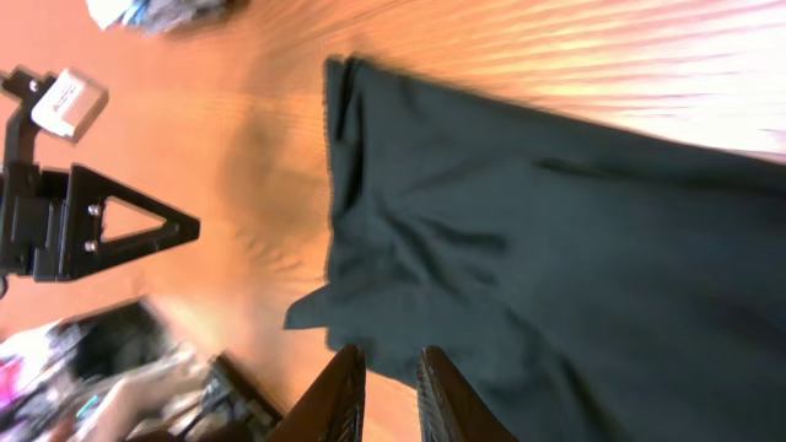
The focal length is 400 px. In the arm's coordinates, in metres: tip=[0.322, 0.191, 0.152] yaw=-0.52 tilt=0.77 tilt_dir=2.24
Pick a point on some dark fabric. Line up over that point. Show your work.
Dark fabric: pixel (558, 247)
Going straight down, the gripper lands at: (592, 249)
Error right in the picture ≈ -0.019 m
Error up in the picture ≈ -0.002 m
Picture right, in the arm's axes = (cos(yaw), sin(yaw)) = (cos(-0.52), sin(-0.52)) = (0.868, -0.497)
Picture up, in the arm's axes = (-sin(yaw), cos(yaw)) = (0.497, 0.868)
Move = error right × picture right + error up × picture up = -0.019 × (0.868, -0.497) + (-0.002) × (0.497, 0.868) = (-0.017, 0.008) m
Target = tip + move = (0.322, 0.191) + (-0.017, 0.008) = (0.305, 0.199) m
Distance to move = √((-0.017)² + 0.008²) = 0.019 m
Already lined up (within 0.02 m)? 0.019 < 0.02, so yes
